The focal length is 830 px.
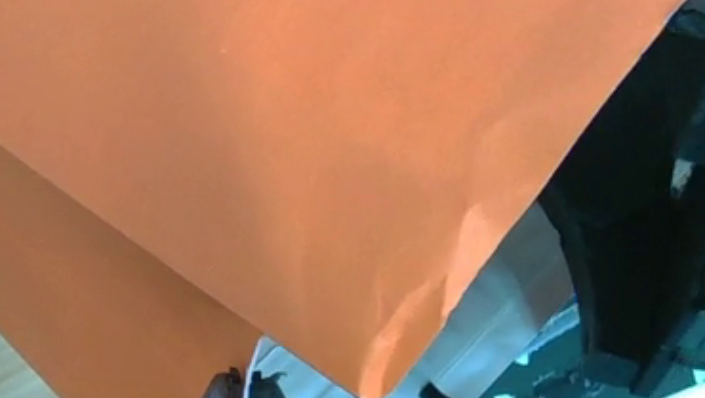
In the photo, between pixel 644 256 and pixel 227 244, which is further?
pixel 644 256

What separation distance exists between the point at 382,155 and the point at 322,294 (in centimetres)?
2.1

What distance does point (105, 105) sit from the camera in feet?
0.40

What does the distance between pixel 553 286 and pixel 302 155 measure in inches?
15.41

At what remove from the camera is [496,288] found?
18.08 inches

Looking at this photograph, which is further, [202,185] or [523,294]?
[523,294]

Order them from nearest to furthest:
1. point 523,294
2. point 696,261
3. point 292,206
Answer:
1. point 292,206
2. point 696,261
3. point 523,294

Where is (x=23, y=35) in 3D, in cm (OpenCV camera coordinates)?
(-5.1, -2.5, 12.5)

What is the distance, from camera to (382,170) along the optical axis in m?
0.12

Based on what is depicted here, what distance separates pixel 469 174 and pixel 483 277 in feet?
1.13

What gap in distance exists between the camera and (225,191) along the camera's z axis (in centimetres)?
11.7

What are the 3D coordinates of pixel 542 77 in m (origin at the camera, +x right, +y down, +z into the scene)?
(0.026, -0.017, 0.121)

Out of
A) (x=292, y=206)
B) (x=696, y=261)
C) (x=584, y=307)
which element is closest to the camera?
(x=292, y=206)

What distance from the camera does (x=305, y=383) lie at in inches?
15.47

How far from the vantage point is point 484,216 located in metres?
0.12

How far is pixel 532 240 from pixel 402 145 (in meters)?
0.37

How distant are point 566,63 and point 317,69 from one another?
35mm

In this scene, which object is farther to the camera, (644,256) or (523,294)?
(523,294)

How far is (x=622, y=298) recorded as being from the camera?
8.34 inches

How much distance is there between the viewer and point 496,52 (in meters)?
0.12

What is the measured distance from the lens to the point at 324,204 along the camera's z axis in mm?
115

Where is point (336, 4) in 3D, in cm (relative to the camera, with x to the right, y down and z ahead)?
(-0.3, -2.7, 11.9)
